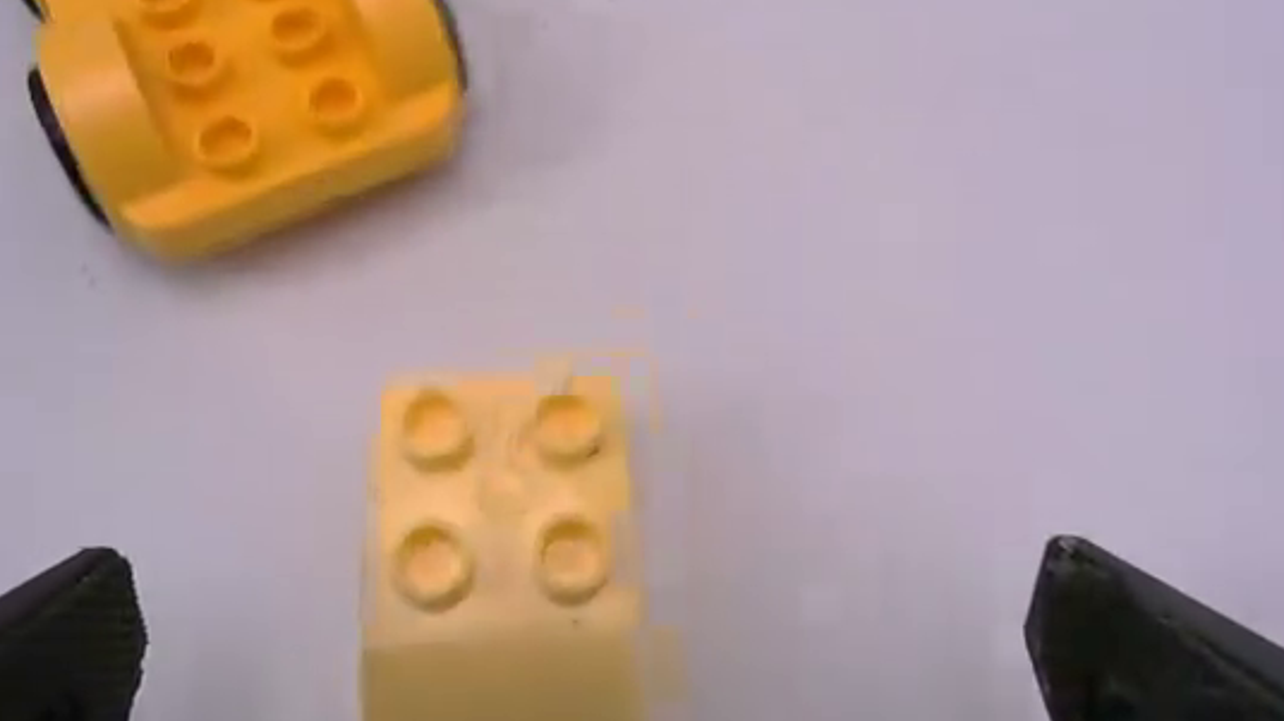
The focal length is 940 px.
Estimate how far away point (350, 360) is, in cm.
14.4
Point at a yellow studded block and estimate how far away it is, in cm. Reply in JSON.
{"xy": [501, 667], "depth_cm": 10.0}
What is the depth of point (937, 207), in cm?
16.3
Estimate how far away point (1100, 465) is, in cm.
14.1
